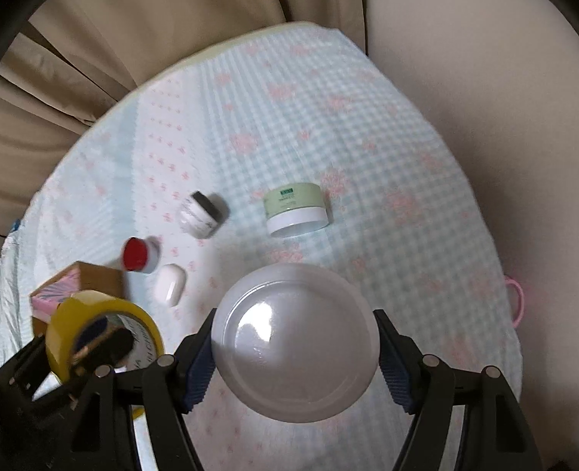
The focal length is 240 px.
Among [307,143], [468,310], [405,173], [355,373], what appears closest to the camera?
[355,373]

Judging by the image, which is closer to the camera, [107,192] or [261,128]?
[261,128]

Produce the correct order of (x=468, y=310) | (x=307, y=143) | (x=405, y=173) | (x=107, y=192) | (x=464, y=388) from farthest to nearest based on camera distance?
(x=107, y=192)
(x=307, y=143)
(x=405, y=173)
(x=468, y=310)
(x=464, y=388)

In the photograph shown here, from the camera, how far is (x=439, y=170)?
272 mm

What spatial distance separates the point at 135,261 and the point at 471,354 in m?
0.472

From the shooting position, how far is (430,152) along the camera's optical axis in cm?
28.2

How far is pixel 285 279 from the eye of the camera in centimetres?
7.8

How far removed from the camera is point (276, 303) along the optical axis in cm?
7.8

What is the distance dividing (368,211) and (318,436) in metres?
0.286

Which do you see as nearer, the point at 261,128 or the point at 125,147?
the point at 261,128

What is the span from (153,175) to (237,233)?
0.216 metres

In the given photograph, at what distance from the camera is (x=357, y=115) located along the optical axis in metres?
0.316

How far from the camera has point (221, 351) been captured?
0.261ft

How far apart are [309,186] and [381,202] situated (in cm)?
9.8

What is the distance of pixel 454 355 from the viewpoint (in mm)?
201

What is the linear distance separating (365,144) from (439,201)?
0.417 ft

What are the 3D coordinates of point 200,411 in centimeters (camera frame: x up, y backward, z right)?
(-24.2, -24.1, -12.7)

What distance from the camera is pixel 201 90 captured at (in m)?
0.402

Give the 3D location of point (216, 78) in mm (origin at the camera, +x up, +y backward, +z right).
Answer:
(338, -404, -157)

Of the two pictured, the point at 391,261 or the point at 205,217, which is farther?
the point at 205,217

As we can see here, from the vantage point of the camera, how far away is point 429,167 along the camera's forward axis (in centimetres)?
27.5

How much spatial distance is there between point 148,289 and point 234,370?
0.309 m

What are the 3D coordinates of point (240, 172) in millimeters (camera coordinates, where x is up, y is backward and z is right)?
(90, -324, -70)
